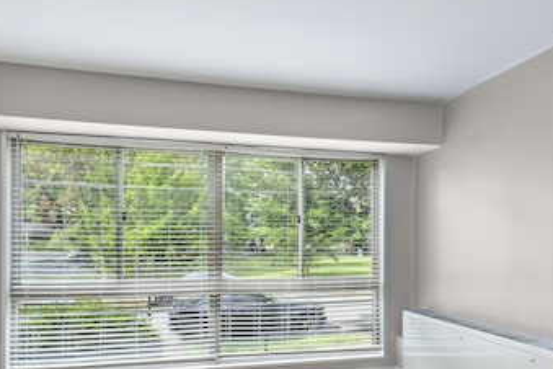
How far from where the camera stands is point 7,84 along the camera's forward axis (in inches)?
128

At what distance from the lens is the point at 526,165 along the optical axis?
317 centimetres

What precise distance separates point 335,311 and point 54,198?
110 inches

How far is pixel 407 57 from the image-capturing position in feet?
10.5

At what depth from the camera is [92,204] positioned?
12.3 ft

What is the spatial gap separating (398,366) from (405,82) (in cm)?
272

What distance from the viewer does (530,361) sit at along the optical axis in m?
2.59

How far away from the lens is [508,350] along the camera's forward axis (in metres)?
2.79

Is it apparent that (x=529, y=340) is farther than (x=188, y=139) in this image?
No

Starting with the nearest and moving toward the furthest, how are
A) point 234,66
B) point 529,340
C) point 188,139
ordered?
point 529,340
point 234,66
point 188,139

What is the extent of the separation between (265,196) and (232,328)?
129cm

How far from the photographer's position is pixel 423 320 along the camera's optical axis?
12.4 ft

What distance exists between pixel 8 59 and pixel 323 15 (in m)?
2.25

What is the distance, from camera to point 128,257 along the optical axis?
150 inches

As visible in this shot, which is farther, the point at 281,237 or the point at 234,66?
the point at 281,237

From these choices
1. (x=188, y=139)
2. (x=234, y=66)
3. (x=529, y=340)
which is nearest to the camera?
(x=529, y=340)

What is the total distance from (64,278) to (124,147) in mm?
1225

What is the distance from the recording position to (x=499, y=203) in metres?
3.37

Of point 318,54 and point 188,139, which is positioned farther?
point 188,139

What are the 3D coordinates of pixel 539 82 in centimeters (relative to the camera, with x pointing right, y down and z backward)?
(181, -68, -312)

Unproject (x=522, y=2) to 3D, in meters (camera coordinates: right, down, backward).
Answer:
(1.32, -0.95, -2.48)

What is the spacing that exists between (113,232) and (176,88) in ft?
4.39

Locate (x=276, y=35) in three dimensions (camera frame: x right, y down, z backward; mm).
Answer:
(0, -900, -2841)
